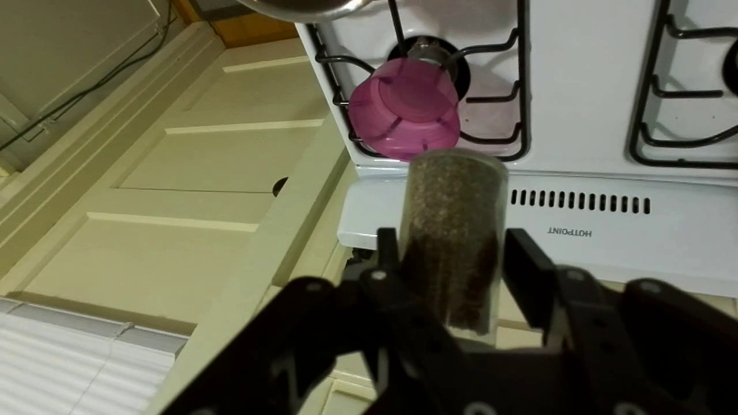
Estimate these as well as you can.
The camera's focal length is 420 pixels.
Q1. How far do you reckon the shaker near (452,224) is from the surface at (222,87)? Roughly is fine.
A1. approximately 1596 mm

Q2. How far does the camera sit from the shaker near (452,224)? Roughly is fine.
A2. approximately 151 mm

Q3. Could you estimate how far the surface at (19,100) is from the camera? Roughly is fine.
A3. approximately 1292 mm

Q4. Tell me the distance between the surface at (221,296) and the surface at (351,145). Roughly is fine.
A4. approximately 311 mm

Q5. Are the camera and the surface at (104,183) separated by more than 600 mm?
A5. yes

